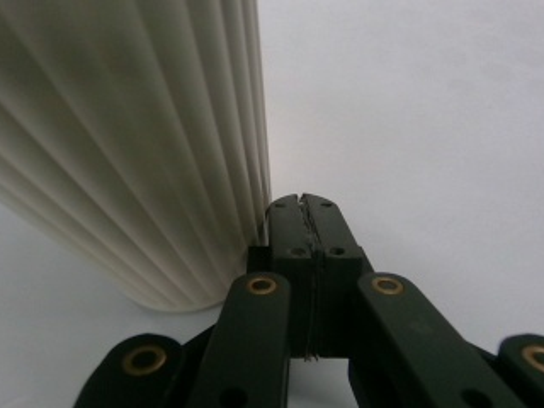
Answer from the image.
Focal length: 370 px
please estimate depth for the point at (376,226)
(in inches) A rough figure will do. 5 inches
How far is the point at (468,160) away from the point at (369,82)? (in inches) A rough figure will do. 2 inches
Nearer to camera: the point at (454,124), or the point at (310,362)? the point at (310,362)
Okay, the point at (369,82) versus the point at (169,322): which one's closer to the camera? the point at (169,322)
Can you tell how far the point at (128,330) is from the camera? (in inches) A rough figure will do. 4 inches
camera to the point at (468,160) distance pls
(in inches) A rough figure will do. 5 inches
